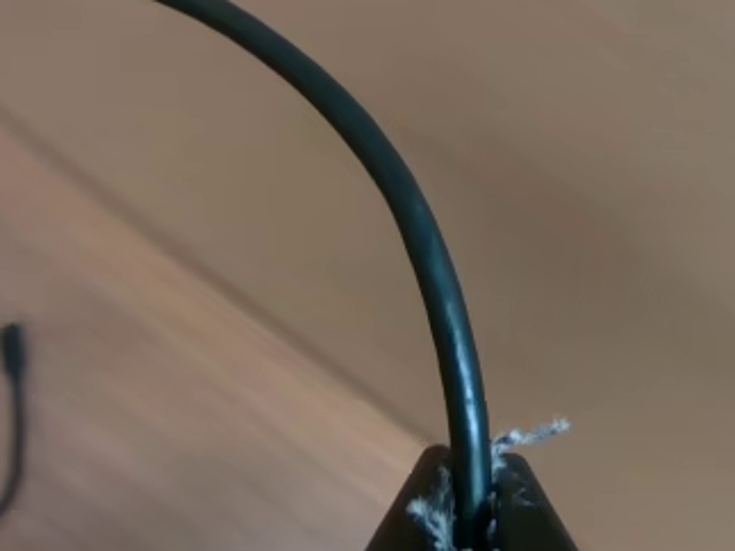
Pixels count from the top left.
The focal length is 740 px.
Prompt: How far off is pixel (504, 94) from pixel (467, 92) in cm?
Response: 1.6 cm

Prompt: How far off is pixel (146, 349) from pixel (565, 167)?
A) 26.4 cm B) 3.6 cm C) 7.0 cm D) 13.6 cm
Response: A

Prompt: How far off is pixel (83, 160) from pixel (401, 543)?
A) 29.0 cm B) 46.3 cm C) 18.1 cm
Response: B

